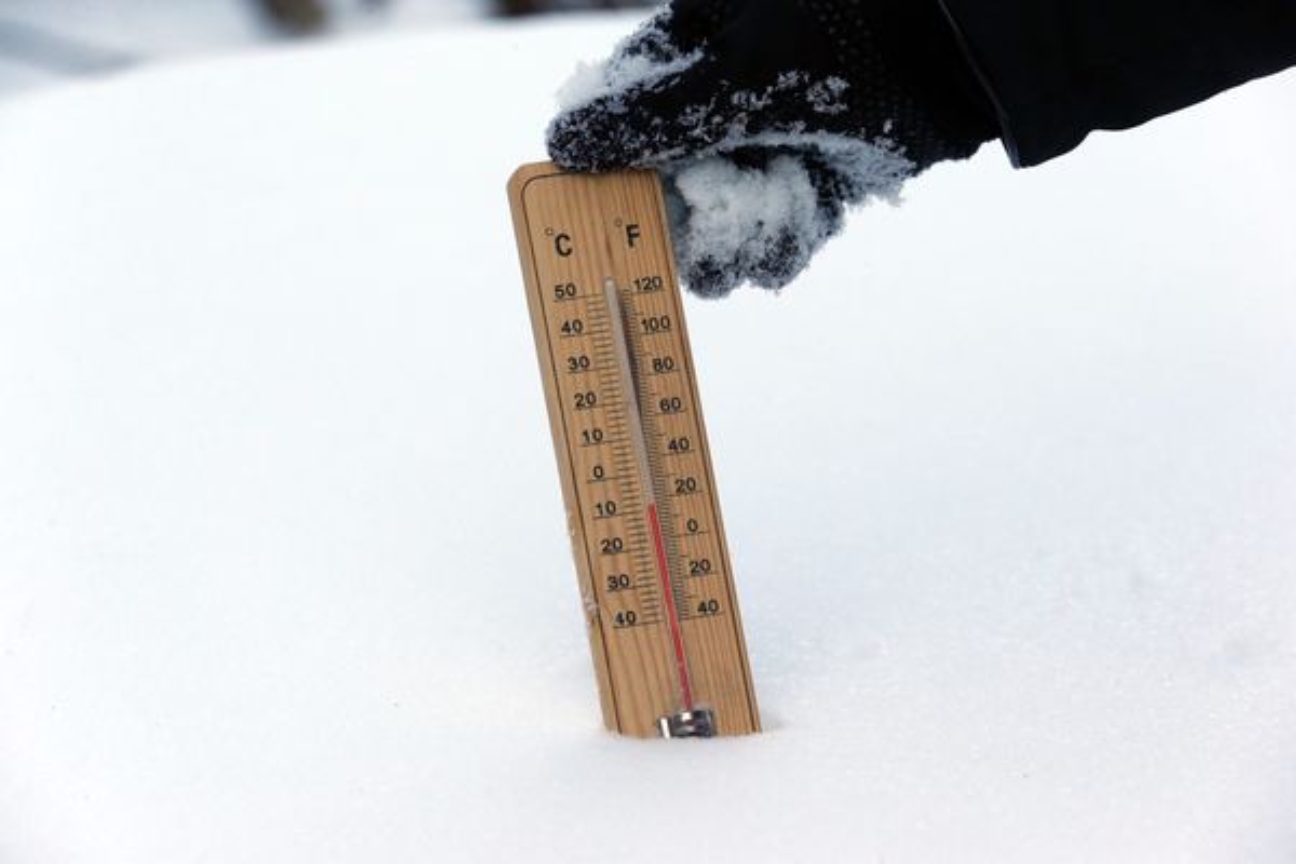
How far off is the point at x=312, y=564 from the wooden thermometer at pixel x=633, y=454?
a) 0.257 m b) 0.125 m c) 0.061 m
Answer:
b
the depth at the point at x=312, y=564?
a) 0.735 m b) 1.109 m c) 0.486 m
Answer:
a
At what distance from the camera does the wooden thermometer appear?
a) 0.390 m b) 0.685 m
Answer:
b
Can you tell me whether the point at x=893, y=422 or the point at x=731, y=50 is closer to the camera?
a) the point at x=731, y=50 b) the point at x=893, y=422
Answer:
a
